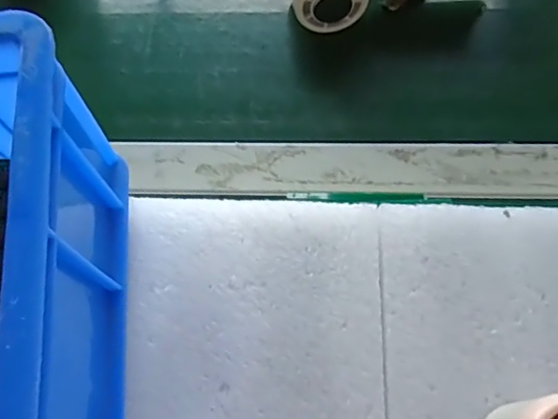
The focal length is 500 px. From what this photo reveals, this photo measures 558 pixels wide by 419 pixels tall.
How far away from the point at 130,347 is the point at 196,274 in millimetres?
55

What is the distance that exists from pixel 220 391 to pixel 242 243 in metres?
0.09

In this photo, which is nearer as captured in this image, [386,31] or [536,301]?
[536,301]

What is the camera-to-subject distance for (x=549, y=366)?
0.28m

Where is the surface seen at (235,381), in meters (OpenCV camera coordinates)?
(-0.024, 0.094, 0.274)

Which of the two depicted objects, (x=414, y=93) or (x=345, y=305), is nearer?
(x=345, y=305)

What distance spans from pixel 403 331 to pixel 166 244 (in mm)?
145

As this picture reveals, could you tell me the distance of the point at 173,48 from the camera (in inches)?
15.82

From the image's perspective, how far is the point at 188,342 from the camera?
0.28m

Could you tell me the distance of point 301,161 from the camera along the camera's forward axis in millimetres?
357

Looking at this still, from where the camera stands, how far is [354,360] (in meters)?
0.28

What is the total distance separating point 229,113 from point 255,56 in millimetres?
57

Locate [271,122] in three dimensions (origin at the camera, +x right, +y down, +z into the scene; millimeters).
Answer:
(-6, -65, 379)

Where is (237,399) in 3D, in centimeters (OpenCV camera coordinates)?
(-2.3, 10.2, 27.0)

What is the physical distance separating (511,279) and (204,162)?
0.686ft

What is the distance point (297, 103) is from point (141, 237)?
0.16 m

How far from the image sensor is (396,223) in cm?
30.3

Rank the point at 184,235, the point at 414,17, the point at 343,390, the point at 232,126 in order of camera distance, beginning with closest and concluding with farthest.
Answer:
1. the point at 343,390
2. the point at 184,235
3. the point at 232,126
4. the point at 414,17

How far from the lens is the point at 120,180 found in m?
0.31

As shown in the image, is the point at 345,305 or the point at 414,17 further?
the point at 414,17

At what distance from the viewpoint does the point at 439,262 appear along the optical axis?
0.29 metres

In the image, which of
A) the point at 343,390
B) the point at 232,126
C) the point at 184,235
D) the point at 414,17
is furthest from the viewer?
the point at 414,17

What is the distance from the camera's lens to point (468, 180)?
352 mm
